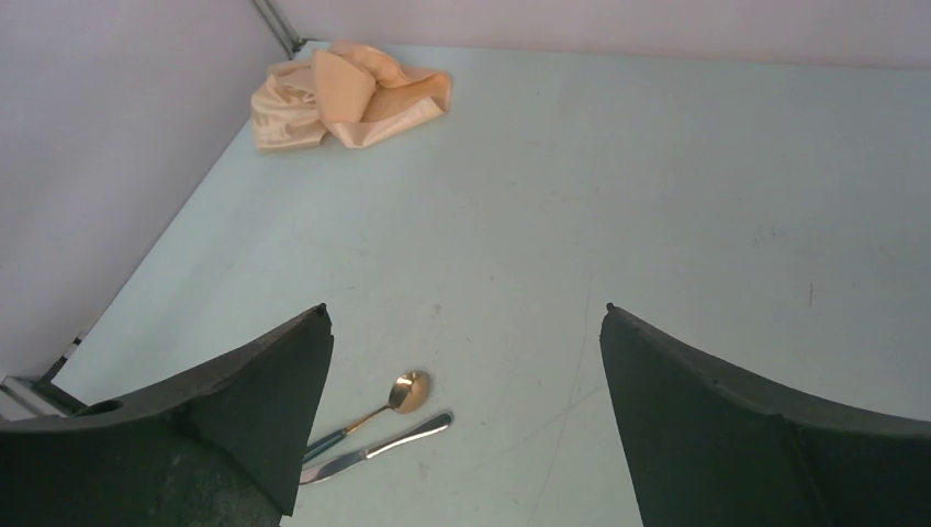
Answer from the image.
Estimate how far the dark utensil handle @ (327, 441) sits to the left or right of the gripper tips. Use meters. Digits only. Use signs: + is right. -0.148
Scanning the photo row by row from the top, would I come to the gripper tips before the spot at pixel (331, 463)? yes
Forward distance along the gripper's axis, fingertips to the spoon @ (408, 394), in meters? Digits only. 0.120
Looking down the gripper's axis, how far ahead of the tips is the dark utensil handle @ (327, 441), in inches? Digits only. 3.4
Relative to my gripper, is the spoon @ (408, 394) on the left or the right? left
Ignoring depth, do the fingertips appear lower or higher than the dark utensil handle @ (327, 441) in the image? higher
